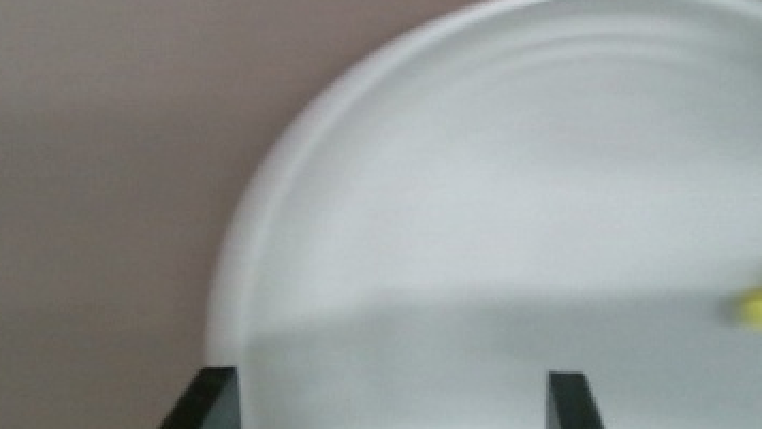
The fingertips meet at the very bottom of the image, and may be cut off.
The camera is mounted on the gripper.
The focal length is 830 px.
**Is the plate at (600,178) left or right of the gripper, and by how much? I need it in centimeters.**
right 5.1

**Advance the TCP 8 cm along its approach direction: would it remain short of the plate at (600,178)? (Y/N)**
N

**Going by the picture from the wrist, should the gripper shift up or shift down to point at the plate at (600,178)?**
up

